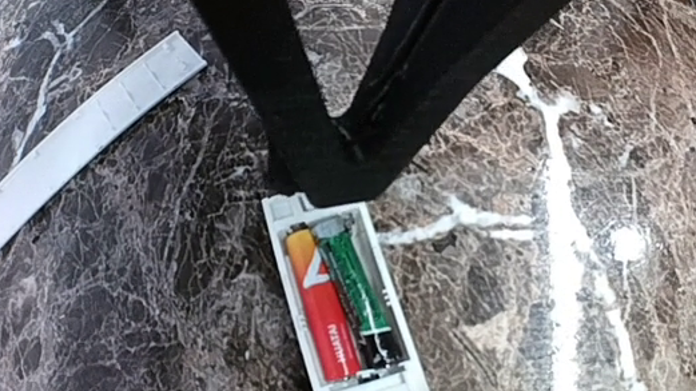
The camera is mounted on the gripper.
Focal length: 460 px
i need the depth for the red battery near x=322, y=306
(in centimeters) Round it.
12
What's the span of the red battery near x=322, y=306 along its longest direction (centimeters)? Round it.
4
